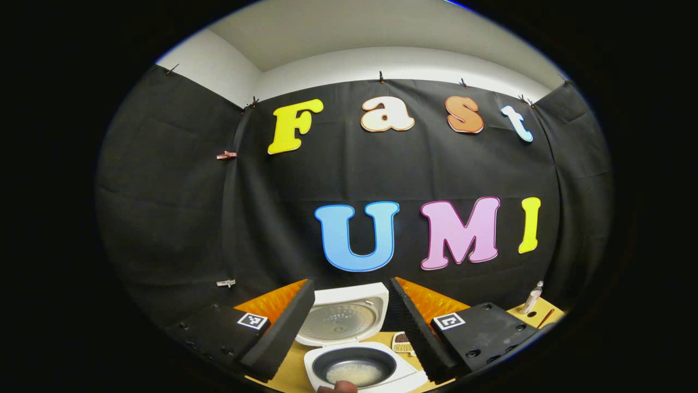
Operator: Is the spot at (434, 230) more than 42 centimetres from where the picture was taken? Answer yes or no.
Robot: yes
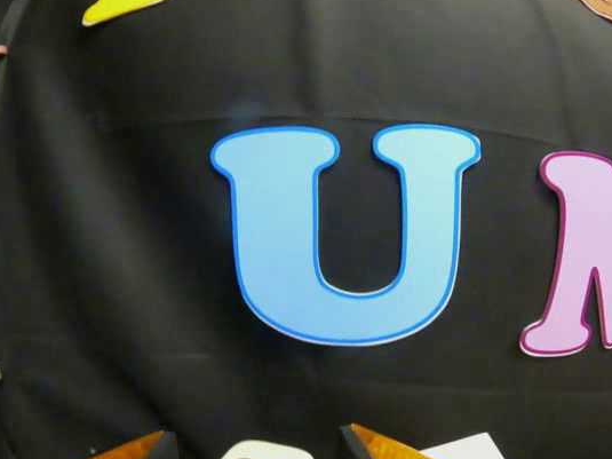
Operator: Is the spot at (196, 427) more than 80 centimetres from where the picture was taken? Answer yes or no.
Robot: no
